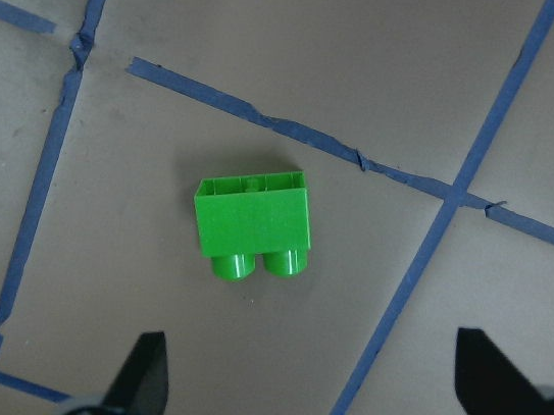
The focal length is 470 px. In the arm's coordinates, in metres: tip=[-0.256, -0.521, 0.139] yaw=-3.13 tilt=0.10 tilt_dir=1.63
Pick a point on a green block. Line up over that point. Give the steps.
Green block: at (249, 215)
Going straight down, the gripper lands at: (293, 233)
Gap right in the image: about -0.025 m
Gap up in the image: about 0.010 m
Image right, in the arm's axes = (cos(yaw), sin(yaw)) = (cos(-3.13), sin(-3.13)) = (-1.000, -0.012)
Image up, in the arm's axes = (-sin(yaw), cos(yaw)) = (0.012, -1.000)
Move = gap right * image right + gap up * image up = -0.025 * (-1.000, -0.012) + 0.010 * (0.012, -1.000) = (0.025, -0.010) m
Target = tip + move = (-0.256, -0.521) + (0.025, -0.010) = (-0.231, -0.531) m
Length of the move = sqrt(0.025^2 + (-0.010)^2) = 0.027 m
Already lined up (within 0.02 m)? 0.027 >= 0.02, so no
